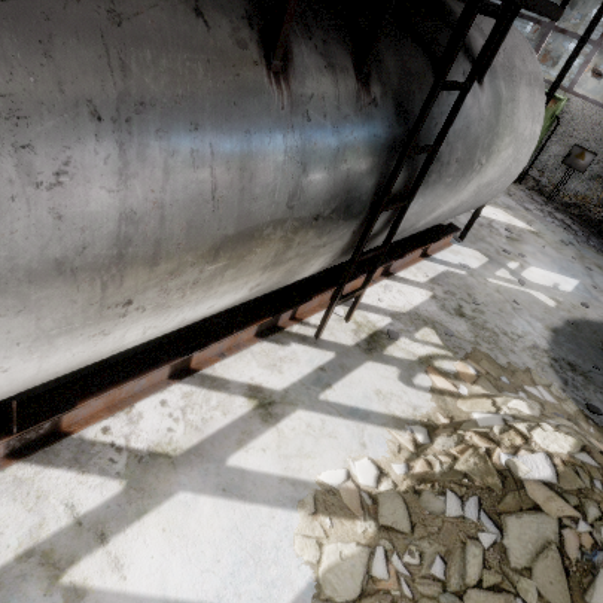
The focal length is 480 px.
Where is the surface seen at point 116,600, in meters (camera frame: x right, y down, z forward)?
(-1.23, 1.97, 3.26)

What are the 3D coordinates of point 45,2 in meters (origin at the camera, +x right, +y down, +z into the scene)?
(-1.15, -1.34, 2.00)

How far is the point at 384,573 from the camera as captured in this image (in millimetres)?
3902

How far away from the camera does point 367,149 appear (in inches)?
158

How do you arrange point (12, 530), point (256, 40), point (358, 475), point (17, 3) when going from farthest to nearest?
point (358, 475) → point (12, 530) → point (256, 40) → point (17, 3)

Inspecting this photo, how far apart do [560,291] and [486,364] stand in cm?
369

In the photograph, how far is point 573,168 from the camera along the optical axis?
13.0 m

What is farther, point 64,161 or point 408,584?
point 408,584

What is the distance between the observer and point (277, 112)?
312 cm

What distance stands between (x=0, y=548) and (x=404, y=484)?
3257mm

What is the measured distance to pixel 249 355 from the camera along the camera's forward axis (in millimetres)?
5322

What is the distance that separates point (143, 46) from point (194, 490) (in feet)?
10.8

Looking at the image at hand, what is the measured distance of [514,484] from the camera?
4381 mm

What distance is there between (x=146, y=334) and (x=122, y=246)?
1069 mm

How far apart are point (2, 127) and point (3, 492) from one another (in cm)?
279

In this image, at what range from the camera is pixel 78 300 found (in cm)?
255

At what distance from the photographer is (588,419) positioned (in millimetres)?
6437

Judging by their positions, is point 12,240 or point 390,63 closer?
point 12,240

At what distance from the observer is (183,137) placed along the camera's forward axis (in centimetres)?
260

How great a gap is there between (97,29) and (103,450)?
3.18m

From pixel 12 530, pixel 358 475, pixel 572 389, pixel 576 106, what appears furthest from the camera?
pixel 576 106

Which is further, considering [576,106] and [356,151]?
[576,106]

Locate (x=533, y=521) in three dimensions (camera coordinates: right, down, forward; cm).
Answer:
(192, 181, 415)
